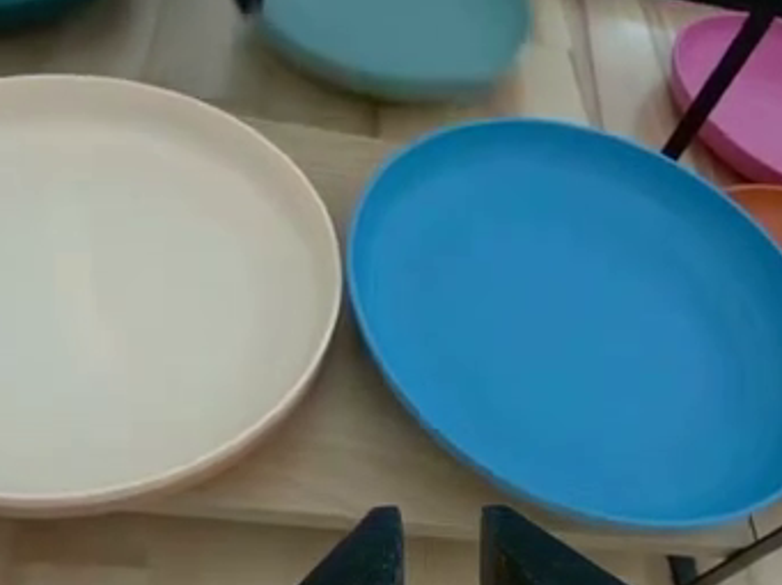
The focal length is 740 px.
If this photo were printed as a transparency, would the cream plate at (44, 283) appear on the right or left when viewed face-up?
left

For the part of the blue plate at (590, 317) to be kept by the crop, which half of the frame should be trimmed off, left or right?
left

